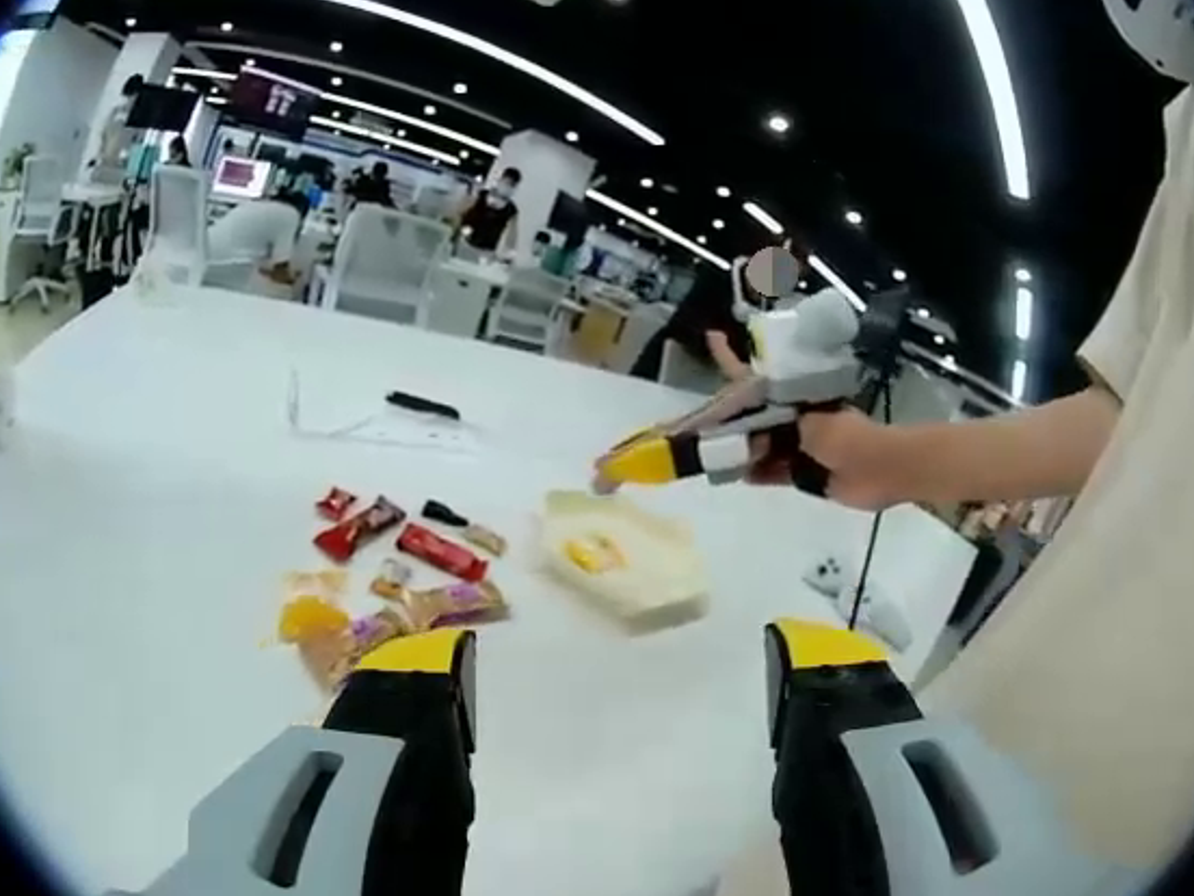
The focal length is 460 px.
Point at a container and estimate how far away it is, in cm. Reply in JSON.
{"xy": [621, 555], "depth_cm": 50.2}
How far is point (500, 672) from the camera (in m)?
0.294
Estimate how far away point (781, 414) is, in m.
0.286
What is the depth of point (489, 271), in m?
3.160
